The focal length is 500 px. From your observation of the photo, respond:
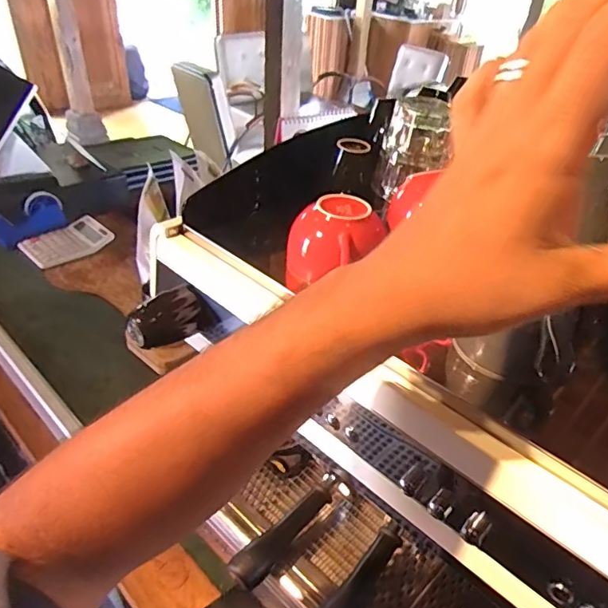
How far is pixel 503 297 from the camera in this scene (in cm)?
19.2

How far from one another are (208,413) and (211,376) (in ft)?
0.06

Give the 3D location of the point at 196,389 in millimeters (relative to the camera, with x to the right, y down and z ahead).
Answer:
(-51, 42, 240)

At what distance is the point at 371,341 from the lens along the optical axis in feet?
0.69

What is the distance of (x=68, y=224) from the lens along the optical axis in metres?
1.32

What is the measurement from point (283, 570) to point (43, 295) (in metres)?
0.87

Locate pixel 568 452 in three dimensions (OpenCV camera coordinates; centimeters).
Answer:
(27.9, 15.7, 50.1)

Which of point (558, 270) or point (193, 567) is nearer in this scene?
point (558, 270)

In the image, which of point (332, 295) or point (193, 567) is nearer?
point (332, 295)

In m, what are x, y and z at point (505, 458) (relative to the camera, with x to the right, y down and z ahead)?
(0.117, 0.090, 0.276)

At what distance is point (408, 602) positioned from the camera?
0.49m

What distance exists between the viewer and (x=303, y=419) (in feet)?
0.84

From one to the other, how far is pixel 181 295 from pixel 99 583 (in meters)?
0.24

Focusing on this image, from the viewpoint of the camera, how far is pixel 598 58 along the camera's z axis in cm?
16.3

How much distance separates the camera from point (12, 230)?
123.1 centimetres

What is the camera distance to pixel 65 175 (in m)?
1.36

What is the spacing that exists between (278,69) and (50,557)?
86.10 inches

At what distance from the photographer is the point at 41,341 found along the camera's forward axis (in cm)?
108.7

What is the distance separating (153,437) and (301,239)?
0.22 metres

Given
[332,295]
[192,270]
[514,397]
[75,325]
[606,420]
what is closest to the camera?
[332,295]

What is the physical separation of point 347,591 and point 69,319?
2.902 ft

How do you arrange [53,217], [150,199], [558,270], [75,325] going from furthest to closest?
[53,217], [75,325], [150,199], [558,270]
